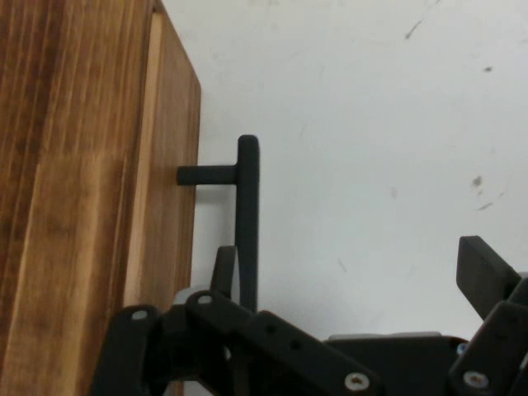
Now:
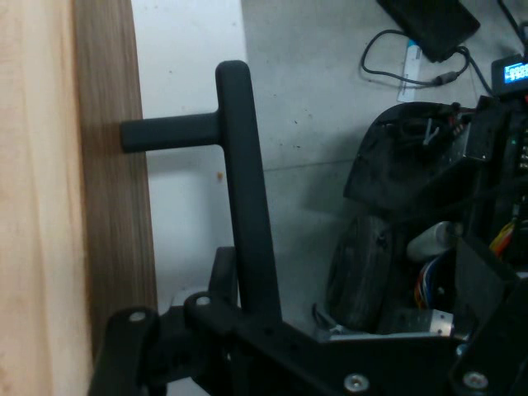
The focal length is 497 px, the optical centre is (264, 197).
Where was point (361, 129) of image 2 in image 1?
out of view
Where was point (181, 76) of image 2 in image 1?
out of view
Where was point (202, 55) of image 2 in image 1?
out of view
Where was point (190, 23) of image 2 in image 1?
out of view
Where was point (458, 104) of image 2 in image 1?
out of view
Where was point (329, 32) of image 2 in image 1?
out of view
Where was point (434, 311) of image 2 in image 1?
out of view
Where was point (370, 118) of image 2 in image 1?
out of view
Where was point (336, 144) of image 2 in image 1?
out of view
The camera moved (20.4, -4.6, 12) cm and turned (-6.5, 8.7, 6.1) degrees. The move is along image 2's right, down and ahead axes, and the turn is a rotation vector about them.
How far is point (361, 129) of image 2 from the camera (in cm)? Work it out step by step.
Same point in image 1: out of view, so can't triangulate
Depth by eye ≈ 75.8 cm
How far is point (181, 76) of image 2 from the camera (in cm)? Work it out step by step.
Same point in image 1: out of view, so can't triangulate
Depth by eye ≈ 27.1 cm
